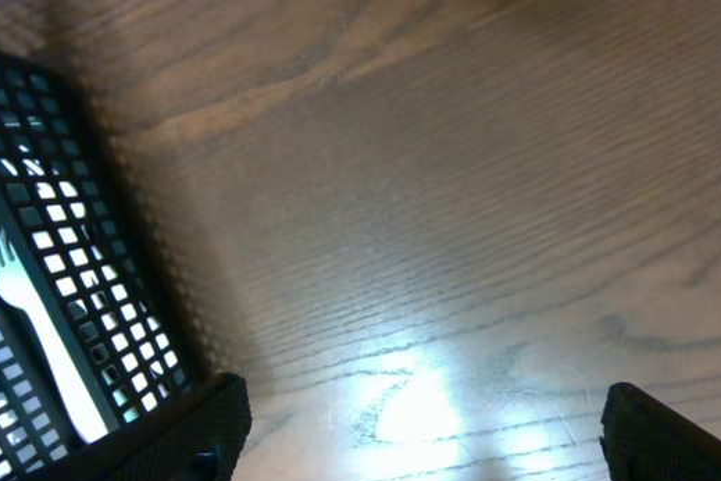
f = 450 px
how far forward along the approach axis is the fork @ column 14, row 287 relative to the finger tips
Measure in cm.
about 17.1 cm
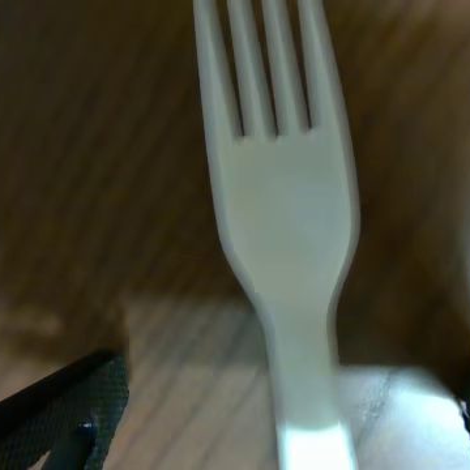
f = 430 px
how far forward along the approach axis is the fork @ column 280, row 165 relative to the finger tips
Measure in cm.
about 0.7 cm
